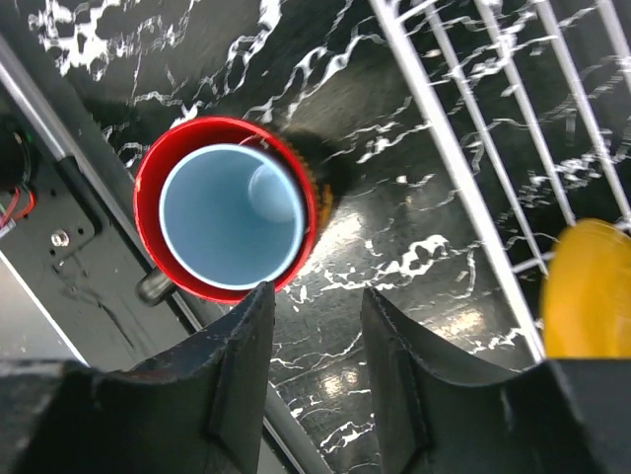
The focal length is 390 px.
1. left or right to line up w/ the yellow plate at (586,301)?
I'm going with right.
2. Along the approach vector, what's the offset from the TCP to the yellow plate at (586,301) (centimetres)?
About 2.2 centimetres.
